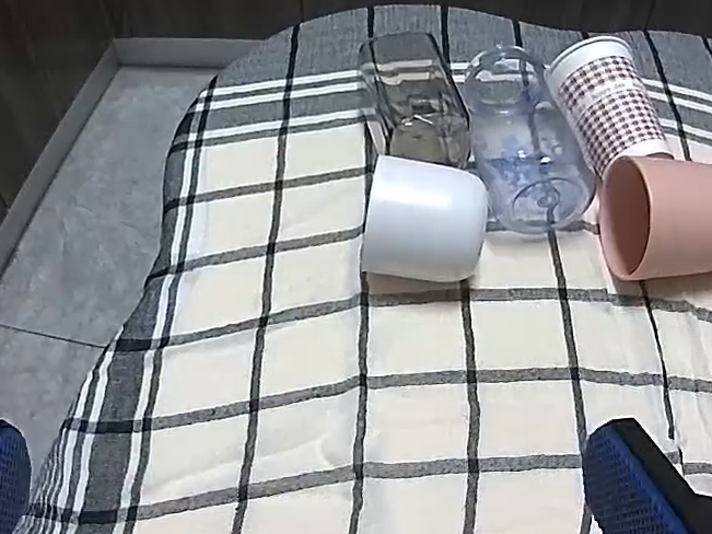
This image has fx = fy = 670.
Check whether the white cup at pixel column 425, row 209 measures more than 1 inch from side to side.
A: Yes
B: No
Answer:
A
What is the true 3D distance from the white cup at pixel column 425, row 209 to the pink cup at pixel column 669, row 215?
A: 1 inch
B: 2 inches
C: 5 inches
D: 3 inches
Answer:
C
